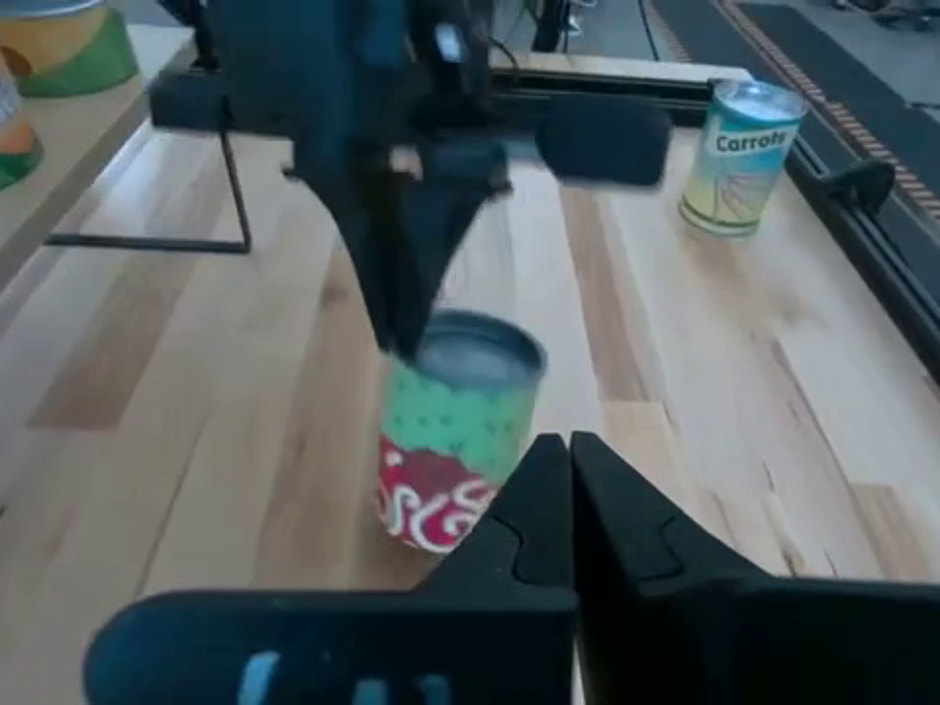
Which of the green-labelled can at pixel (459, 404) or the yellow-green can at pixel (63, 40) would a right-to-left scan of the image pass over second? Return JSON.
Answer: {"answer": "the yellow-green can"}
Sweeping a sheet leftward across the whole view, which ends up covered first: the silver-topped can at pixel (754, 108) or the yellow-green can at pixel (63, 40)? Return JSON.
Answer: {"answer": "the silver-topped can"}
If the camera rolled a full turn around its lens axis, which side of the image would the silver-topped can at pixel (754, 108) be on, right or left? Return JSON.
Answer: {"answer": "right"}
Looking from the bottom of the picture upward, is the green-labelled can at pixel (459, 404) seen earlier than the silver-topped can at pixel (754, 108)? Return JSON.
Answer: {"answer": "yes"}
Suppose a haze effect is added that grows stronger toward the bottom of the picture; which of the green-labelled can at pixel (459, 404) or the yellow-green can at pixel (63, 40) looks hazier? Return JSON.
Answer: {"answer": "the green-labelled can"}
